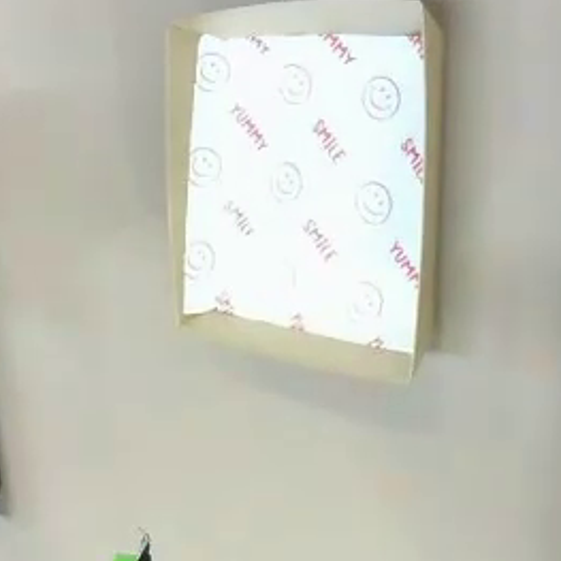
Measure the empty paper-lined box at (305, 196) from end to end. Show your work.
Actual span ≈ 15.6 cm
Endpoints: (305, 1), (305, 363)
Span in the image = 363 - 1 = 362 px
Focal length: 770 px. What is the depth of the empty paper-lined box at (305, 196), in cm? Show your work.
Depth = focal length × actual span / span in the image = 770 × 15.6 / 362 = 33.2 cm
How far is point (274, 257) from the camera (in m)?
0.349
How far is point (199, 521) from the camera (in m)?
0.441
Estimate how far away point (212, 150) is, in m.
0.344
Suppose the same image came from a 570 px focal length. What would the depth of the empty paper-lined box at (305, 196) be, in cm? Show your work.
Depth = focal length × actual span / span in the image = 570 × 15.6 / 362 = 24.6 cm
